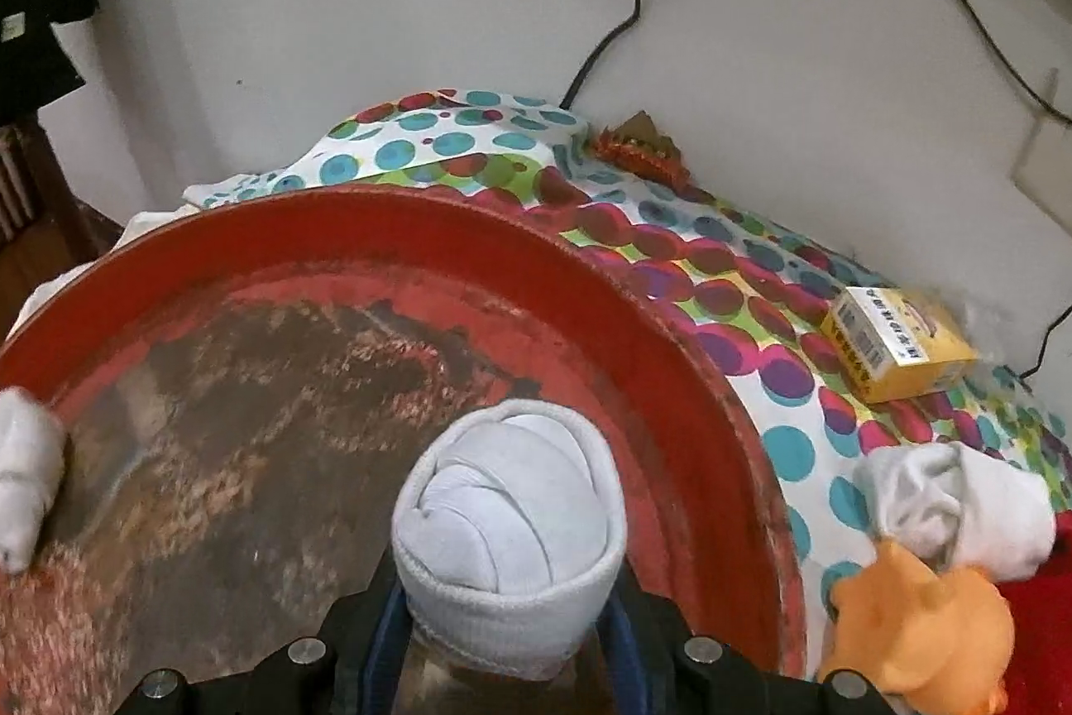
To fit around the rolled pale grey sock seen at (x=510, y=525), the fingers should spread 4 cm.
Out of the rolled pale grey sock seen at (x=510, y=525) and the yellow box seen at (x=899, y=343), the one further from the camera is the yellow box.
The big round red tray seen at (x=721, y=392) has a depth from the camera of 15 cm.
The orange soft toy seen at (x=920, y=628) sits 10 cm from the camera.
